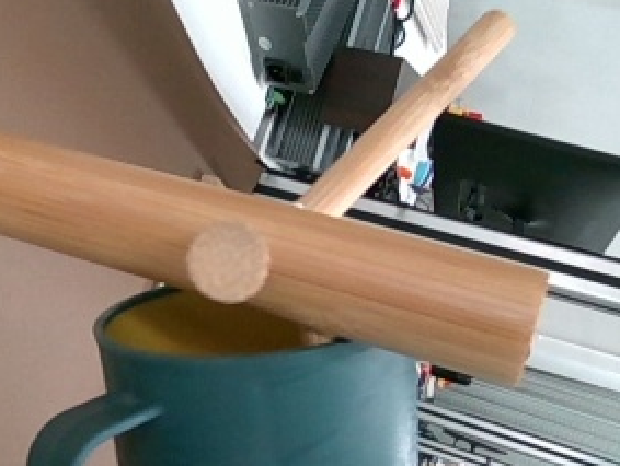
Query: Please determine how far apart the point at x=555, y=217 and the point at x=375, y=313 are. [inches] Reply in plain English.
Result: My estimate is 52.0 inches.
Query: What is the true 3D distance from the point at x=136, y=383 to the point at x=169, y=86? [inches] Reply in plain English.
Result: Around 19.5 inches, point to point.
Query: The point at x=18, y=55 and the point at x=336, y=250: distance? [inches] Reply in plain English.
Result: Somewhere around 13.6 inches.
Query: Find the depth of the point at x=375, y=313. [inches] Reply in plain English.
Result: About 6.7 inches from the camera.
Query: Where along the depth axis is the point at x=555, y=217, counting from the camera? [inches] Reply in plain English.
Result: Maybe 56.5 inches.
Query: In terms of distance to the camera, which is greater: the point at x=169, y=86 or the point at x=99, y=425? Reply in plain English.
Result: Probably the point at x=169, y=86.
